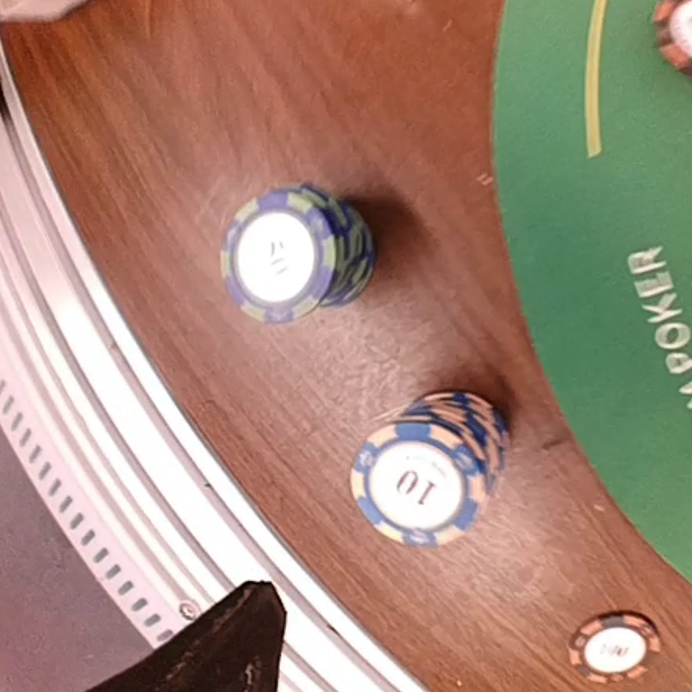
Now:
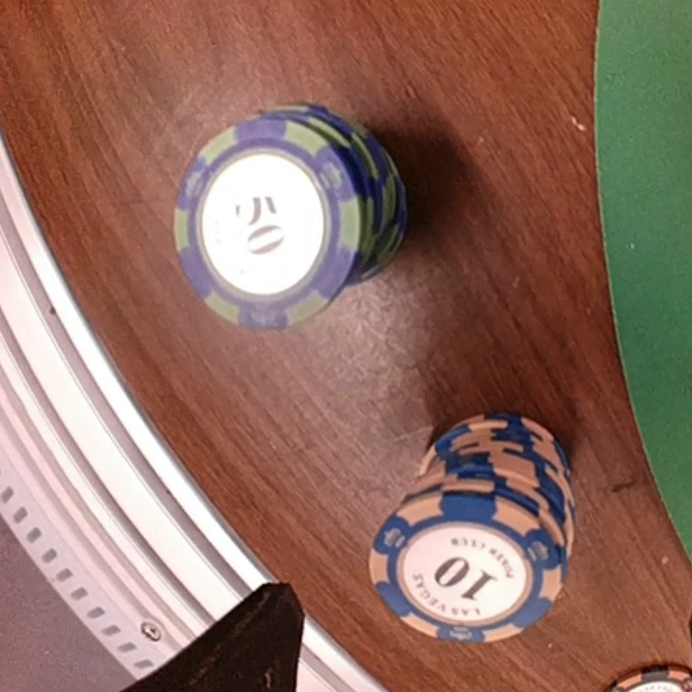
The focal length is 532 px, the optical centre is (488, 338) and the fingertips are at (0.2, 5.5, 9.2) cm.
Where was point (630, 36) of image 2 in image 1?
[516, 111]
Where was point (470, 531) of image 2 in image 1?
[416, 448]
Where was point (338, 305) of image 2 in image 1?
[330, 318]
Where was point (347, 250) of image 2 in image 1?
[327, 269]
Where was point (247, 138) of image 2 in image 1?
[264, 205]
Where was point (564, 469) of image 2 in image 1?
[497, 425]
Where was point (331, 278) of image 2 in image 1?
[319, 287]
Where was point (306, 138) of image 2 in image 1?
[301, 203]
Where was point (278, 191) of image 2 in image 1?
[285, 236]
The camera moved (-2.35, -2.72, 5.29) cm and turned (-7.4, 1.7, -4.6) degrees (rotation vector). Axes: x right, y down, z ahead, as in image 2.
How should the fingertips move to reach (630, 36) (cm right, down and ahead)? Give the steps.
Same point in image 1: (516, 111)
Lens distortion: too large to triangulate
Depth ≈ 11.5 cm
Right of the camera ≈ 3.5 cm
Down from the camera ≈ -7.6 cm
From the fingertips = (right, down, depth) - fingertips = (3.5, -7.6, 11.5) - (0.2, 5.5, 9.2) = (3.3, -13.1, 2.3) cm
Would closing now pinch that exact spot? no
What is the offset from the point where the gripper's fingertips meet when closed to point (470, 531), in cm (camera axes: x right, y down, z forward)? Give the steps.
Same point in image 1: (416, 448)
Lens distortion: small
Corrected for the turn = (416, 448) rotated by (7.4, -1.7, 4.6) degrees = (395, 372)
Shift in y = 372 - 531 = -159 px
Pixels from centre = 372 - 338 = 34 px
Depth = (focal length * move down - pixels from centre * move ahead) / shift = (532 * (-2.72) - 34 * 5.29) / (-159) = (-1447.04 - 179.86) / (-159) = -1626.9 / (-159) = 10.2 cm
Right of the camera ≈ -0.4 cm
Down from the camera ≈ 3.9 cm
From the fingertips = (right, down, depth) - fingertips = (-0.4, 3.9, 10.2) - (0.2, 5.5, 9.2) = (-0.6, -1.6, 1.0) cm
Would closing now pinch that exact spot? no
